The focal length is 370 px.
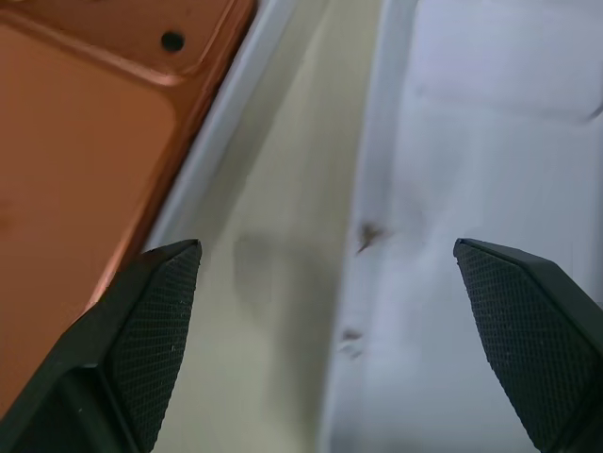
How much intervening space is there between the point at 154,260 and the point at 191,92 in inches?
2.16

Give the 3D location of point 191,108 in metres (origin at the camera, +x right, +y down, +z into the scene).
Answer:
(-0.030, -0.034, 0.107)

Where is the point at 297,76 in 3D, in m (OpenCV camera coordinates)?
(0.000, -0.055, 0.137)

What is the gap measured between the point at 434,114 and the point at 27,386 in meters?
0.14

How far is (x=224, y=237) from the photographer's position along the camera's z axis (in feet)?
0.42

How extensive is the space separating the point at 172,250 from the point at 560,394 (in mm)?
80

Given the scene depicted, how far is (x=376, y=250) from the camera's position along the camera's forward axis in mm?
125

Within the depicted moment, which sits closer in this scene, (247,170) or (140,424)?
(140,424)

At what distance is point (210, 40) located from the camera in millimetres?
110

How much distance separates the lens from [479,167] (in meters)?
0.13

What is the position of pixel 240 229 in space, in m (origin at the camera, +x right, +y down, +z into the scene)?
(-0.019, 0.001, 0.128)

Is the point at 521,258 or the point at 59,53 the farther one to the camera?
the point at 59,53

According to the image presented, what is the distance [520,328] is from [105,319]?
0.256 ft

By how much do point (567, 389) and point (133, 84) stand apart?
0.411ft

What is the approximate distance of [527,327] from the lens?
0.07 m

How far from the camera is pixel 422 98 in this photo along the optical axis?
0.440 feet

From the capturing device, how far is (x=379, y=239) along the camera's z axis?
0.413 feet

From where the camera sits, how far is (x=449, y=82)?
0.14 metres

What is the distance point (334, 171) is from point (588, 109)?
0.10 m

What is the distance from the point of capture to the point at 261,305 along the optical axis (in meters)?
0.12

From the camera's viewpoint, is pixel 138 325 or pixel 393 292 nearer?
pixel 138 325
